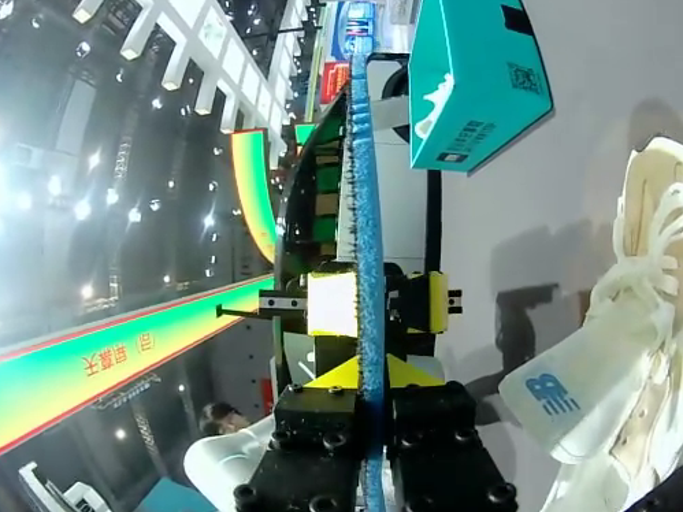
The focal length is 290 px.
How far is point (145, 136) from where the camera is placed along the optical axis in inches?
168.06

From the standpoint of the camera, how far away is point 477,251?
1.889ft

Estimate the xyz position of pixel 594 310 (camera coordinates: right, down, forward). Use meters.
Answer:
(0.134, 0.030, 0.109)

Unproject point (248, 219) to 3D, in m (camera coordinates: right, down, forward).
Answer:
(-2.168, -0.830, 6.460)

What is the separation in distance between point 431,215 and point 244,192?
5155 mm

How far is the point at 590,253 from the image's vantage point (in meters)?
0.22

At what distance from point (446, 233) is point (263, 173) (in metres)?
6.22

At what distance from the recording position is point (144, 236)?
4.65 metres

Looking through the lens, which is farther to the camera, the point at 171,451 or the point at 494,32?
the point at 171,451

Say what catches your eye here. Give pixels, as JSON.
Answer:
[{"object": "shoe", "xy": [656, 336]}]

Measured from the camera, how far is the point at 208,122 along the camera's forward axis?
5.85 m

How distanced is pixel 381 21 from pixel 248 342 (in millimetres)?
8182

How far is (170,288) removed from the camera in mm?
5290

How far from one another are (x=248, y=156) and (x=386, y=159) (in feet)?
16.14

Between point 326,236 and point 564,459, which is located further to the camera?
point 326,236

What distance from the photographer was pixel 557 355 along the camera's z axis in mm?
103

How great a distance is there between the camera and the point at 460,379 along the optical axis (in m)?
0.62
